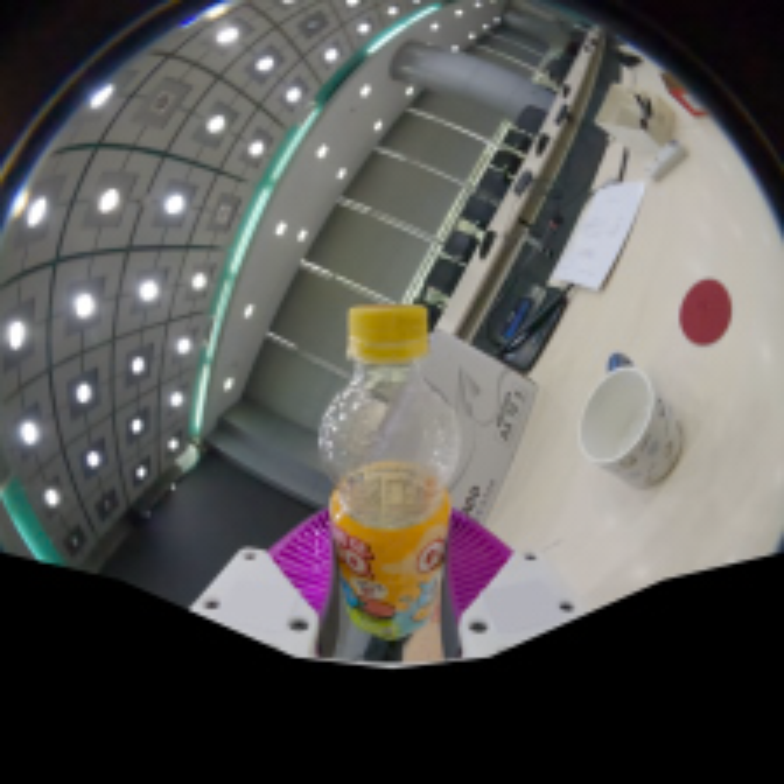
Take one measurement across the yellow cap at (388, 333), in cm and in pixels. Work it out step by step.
Real size ≈ 1.7 cm
Endpoints: (388, 306), (388, 362)
Size in pixels = 362 - 306 = 56 px
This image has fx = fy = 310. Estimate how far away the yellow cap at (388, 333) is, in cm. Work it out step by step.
Distance from the camera = focal length * real size / size in pixels = 310 * 1.7 / 56 = 9.4 cm
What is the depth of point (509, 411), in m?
0.502
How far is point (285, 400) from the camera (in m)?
5.355
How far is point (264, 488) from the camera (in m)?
4.211
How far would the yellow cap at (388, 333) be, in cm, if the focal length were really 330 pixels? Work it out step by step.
Distance from the camera = focal length * real size / size in pixels = 330 * 1.7 / 56 = 10.0 cm
